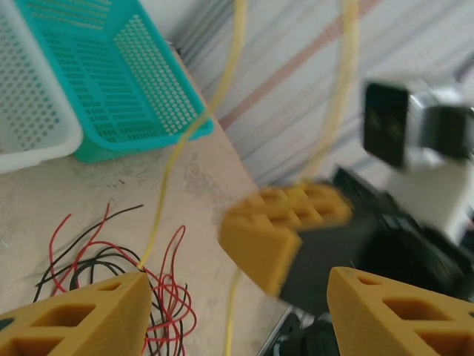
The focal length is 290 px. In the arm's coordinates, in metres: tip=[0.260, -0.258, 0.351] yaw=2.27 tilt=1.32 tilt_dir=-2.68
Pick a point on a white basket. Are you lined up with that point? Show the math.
White basket: at (40, 127)
Where the gripper would land if it went straight down: below the image
Offset right in the image ~ -0.097 m
Offset up in the image ~ 0.251 m
Image right, in the arm's axes = (cos(yaw), sin(yaw)) = (cos(2.27), sin(2.27)) = (-0.644, 0.765)
Image up, in the arm's axes = (-sin(yaw), cos(yaw)) = (-0.765, -0.644)
Move = offset right * image right + offset up * image up = -0.097 * (-0.644, 0.765) + 0.251 * (-0.765, -0.644) = (-0.130, -0.236) m
Goal = tip + move = (0.260, -0.258) + (-0.130, -0.236) = (0.130, -0.494) m
Length of the move = sqrt((-0.130)**2 + (-0.236)**2) = 0.269 m
Lined up (within 0.02 m)? 0.269 >= 0.02, so no
